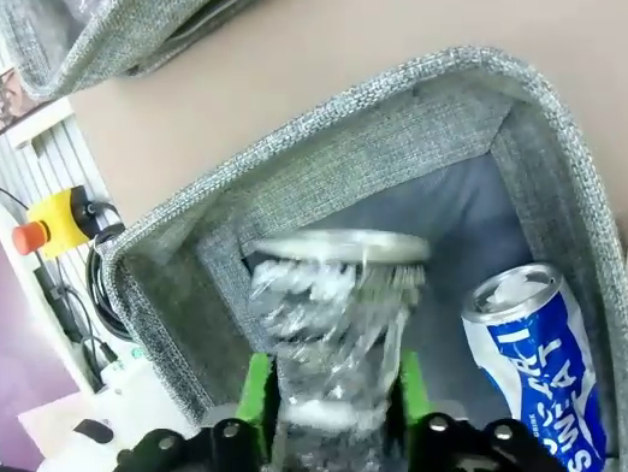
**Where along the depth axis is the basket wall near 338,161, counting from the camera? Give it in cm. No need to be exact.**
Maybe 22 cm.

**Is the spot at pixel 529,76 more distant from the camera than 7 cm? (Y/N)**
Y.

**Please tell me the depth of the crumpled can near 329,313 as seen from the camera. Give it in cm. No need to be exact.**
It's about 12 cm away.

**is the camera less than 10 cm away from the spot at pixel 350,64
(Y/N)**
N.

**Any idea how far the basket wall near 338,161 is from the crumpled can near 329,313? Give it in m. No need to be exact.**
They're about 0.11 m apart.

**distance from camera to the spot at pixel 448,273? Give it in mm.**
Roughly 222 mm.

